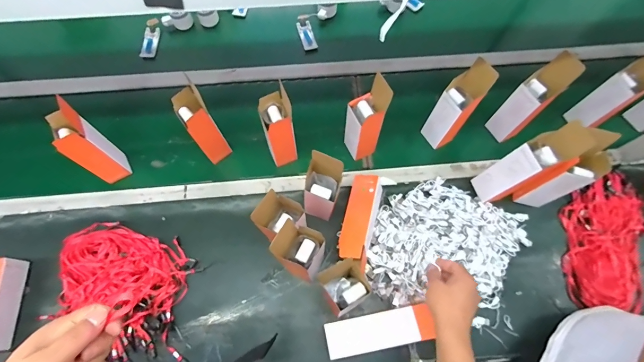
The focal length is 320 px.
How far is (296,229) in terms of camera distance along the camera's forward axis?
23.27 inches

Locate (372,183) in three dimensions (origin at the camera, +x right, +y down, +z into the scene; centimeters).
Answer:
(11.5, 0.5, 73.3)

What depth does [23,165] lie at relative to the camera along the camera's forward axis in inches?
39.57

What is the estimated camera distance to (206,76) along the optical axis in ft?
2.984

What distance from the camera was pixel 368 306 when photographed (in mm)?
697

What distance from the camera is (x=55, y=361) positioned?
0.967 ft

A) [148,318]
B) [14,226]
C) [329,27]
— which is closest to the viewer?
[148,318]

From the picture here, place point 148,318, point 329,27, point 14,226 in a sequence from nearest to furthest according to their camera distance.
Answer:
point 148,318
point 14,226
point 329,27

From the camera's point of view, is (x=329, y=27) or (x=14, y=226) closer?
(x=14, y=226)

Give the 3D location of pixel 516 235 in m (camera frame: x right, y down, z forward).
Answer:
(0.452, 0.127, 0.750)

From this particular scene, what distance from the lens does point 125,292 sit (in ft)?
2.158

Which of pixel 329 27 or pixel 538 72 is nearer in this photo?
pixel 538 72

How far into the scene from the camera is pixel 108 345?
13.56 inches

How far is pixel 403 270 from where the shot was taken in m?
0.705

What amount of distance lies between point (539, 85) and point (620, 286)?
0.473 m

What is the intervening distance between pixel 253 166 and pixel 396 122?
0.391 metres

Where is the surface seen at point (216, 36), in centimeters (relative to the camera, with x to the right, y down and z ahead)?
(-33.7, -46.1, 103.5)

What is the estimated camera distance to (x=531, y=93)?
0.734 m

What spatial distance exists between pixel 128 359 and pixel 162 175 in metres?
0.425

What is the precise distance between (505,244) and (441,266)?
272 mm

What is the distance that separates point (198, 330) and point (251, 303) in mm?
121

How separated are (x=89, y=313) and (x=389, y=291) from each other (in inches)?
21.63
